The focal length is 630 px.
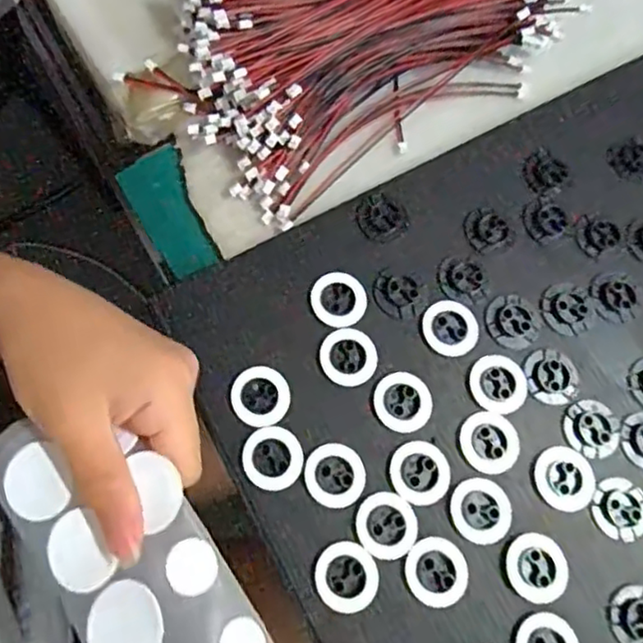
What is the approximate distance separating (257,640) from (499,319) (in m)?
0.195

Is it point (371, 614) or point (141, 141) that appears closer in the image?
point (371, 614)

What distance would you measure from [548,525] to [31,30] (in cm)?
38.1

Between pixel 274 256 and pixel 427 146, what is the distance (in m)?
0.114

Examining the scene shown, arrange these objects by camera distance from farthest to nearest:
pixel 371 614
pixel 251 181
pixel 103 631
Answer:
1. pixel 251 181
2. pixel 371 614
3. pixel 103 631

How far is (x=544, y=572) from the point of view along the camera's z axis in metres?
0.320

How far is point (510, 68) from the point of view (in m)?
0.382

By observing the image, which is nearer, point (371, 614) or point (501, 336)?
point (371, 614)

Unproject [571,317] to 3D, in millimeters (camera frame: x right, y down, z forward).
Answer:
(130, -5, 350)

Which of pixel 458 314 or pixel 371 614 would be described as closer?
pixel 371 614

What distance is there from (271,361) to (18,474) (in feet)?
0.417

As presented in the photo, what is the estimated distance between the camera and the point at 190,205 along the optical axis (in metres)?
0.345

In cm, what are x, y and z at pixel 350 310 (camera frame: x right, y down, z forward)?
(1.4, -0.8, 33.3)

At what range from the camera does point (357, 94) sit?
35.4 centimetres

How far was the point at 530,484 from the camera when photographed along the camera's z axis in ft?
1.083

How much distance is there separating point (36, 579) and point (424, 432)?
0.831ft

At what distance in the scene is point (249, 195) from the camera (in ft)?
1.126

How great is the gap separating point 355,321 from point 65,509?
163 mm

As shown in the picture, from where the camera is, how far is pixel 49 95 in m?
0.350

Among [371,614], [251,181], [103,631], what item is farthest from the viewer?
[251,181]

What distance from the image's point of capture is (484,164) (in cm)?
36.0

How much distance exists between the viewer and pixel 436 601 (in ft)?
1.023

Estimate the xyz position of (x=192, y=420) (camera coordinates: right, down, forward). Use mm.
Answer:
(-52, 39, 255)
